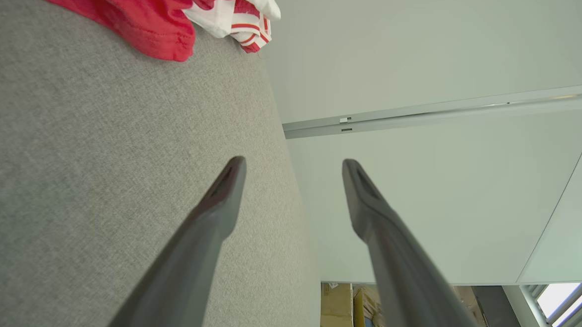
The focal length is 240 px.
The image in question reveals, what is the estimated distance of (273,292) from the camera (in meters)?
0.31

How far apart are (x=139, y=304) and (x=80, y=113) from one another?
0.10m

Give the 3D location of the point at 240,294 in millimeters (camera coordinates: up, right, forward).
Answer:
(-124, -48, 228)

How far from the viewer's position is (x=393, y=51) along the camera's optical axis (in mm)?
577

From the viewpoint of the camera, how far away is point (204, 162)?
18.4cm

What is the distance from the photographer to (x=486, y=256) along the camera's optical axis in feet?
3.11

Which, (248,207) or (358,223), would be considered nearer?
(358,223)

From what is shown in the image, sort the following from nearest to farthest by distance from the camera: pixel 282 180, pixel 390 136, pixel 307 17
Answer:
1. pixel 282 180
2. pixel 307 17
3. pixel 390 136

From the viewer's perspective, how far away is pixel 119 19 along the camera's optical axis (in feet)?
0.36

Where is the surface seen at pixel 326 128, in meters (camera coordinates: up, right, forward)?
(0.111, 0.111, 0.757)

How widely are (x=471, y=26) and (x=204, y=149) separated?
0.64m

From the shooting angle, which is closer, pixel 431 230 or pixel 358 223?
pixel 358 223

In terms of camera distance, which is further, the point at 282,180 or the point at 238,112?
the point at 282,180

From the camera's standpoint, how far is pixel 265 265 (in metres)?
0.29

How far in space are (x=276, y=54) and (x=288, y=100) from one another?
0.14 m

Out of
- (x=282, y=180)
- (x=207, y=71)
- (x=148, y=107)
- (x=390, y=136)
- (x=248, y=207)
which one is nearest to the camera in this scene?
(x=148, y=107)

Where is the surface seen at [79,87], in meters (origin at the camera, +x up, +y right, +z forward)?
(0.035, -0.096, 0.102)

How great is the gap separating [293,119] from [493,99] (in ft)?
1.77

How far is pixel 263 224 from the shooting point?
0.947 ft

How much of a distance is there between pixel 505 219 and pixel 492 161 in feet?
0.90

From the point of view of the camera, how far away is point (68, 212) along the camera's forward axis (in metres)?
0.10

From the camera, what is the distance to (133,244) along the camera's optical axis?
128mm

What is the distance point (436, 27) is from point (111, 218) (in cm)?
67.8
